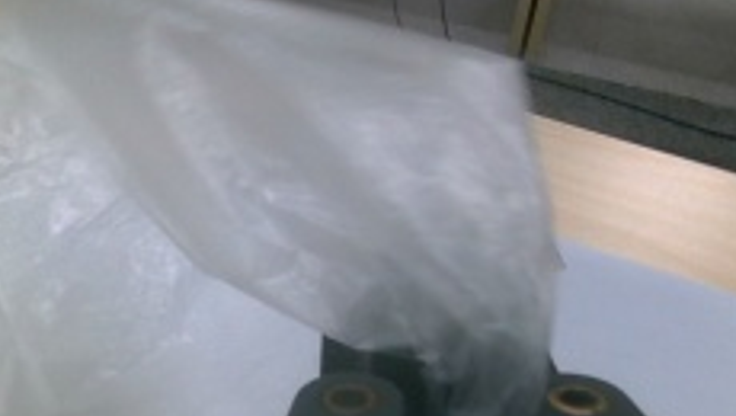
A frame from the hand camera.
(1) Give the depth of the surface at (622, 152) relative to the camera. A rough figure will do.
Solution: About 37 cm
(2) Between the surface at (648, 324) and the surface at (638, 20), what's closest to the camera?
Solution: The surface at (648, 324)
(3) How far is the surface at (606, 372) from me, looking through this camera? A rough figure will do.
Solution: About 25 cm
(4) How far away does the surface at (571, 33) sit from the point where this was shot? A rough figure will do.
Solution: About 159 cm
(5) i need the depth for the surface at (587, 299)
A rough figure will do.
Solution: About 28 cm
